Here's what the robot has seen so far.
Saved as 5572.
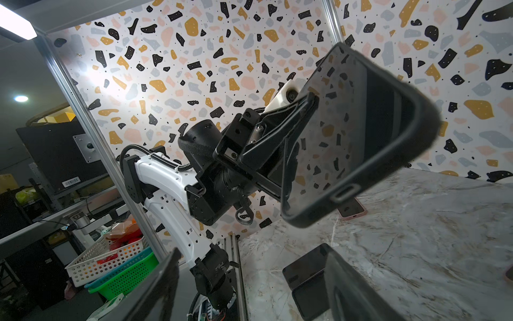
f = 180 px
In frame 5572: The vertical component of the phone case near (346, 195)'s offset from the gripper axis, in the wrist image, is 4 centimeters up.
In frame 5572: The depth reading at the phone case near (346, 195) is 7 centimeters.
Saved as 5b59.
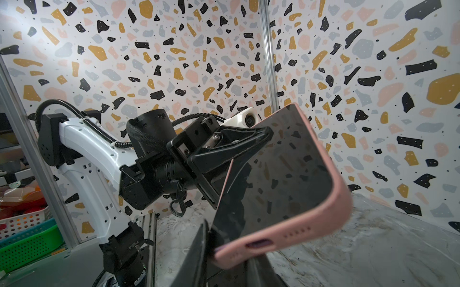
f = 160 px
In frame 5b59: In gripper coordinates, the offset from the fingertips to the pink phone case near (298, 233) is 3 centimeters to the right, 3 centimeters up and 2 centimeters back.
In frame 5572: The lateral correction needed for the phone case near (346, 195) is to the right.
